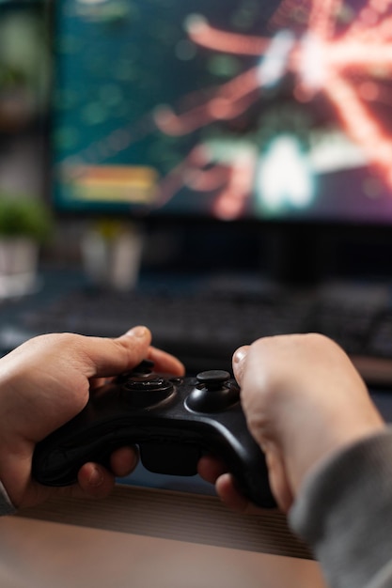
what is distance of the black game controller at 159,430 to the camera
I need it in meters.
0.640 meters
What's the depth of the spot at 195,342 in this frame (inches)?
35.4 inches
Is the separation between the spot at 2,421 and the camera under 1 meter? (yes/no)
yes
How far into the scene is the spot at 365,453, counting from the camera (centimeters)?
53.1 centimeters
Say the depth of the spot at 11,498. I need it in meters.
0.655 meters
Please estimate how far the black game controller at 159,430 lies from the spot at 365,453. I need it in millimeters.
154 millimeters
